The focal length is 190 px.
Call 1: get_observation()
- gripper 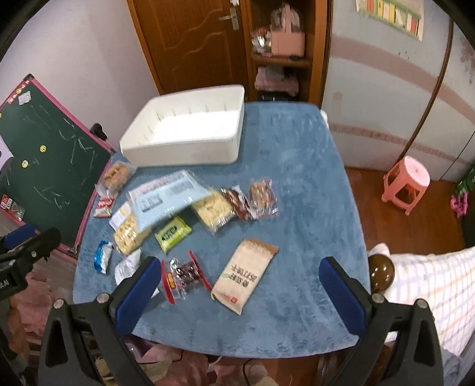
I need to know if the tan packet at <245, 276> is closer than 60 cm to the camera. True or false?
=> True
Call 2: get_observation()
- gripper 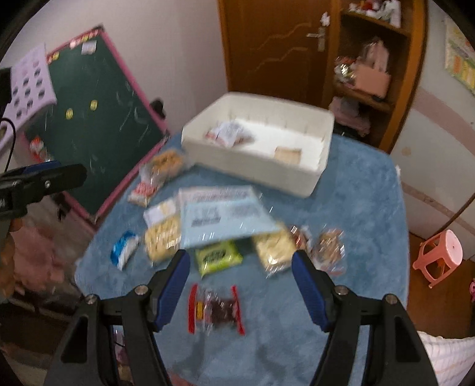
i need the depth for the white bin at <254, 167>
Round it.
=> 35 cm
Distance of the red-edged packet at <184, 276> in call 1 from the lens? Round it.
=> 31 cm
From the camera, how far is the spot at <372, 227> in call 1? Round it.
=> 94 cm
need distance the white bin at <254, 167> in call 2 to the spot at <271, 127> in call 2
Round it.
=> 24 cm
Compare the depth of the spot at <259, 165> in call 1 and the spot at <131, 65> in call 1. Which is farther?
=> The spot at <131, 65> in call 1
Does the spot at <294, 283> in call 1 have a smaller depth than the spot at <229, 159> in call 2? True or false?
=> True
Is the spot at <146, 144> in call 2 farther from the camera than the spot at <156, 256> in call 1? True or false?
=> True
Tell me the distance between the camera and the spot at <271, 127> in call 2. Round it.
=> 53 cm
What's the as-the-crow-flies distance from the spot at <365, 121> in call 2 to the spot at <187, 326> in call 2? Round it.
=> 128 cm
